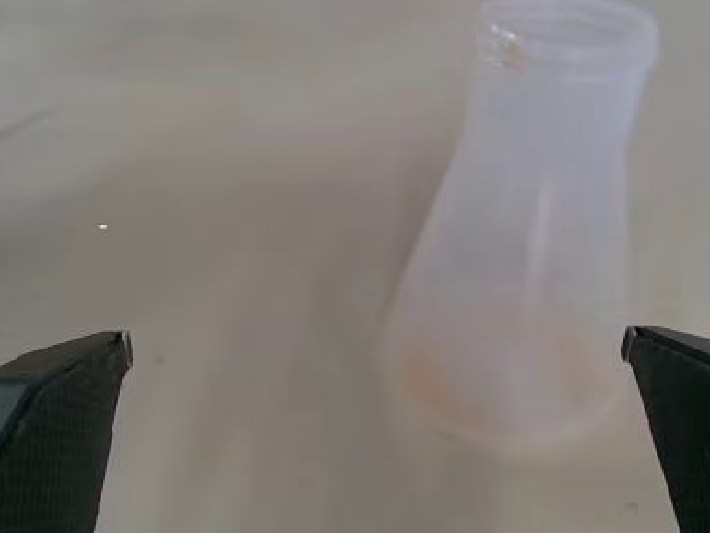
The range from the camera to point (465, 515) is 215 mm.
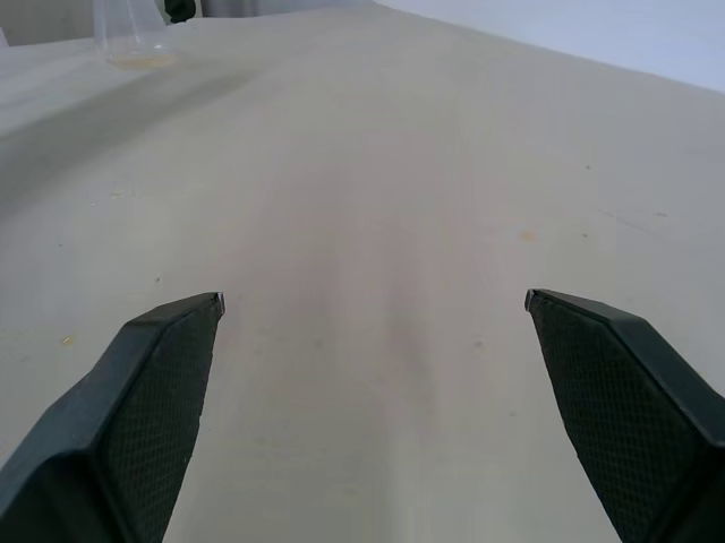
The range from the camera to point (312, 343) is 212 mm.
